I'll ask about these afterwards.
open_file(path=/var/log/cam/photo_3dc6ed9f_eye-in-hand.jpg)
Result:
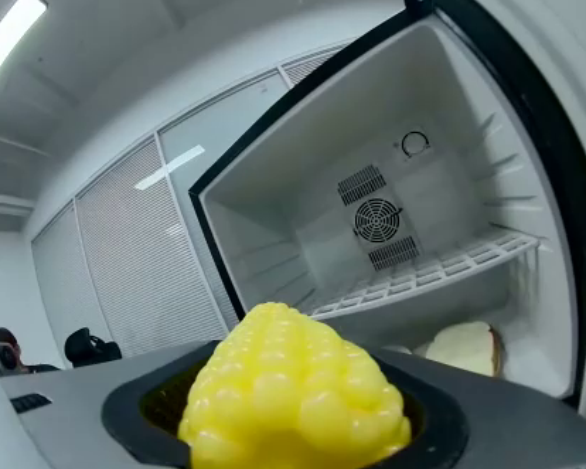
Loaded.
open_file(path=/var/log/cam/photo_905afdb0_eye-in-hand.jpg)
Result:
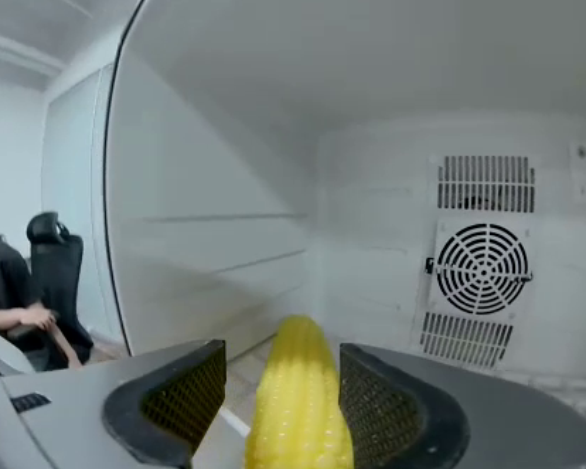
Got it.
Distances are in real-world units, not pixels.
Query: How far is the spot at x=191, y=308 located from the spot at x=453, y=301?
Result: 21.7 cm
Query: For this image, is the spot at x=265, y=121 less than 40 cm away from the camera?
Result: yes
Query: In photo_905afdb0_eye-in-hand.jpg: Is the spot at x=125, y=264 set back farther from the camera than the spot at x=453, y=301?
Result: no
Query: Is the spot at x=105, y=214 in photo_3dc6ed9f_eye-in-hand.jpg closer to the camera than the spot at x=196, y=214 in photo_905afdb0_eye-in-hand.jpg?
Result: no
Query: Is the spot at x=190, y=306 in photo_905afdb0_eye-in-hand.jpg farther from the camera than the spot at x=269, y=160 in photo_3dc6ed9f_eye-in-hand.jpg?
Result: no
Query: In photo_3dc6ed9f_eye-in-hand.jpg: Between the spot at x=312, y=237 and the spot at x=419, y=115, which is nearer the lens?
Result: the spot at x=419, y=115
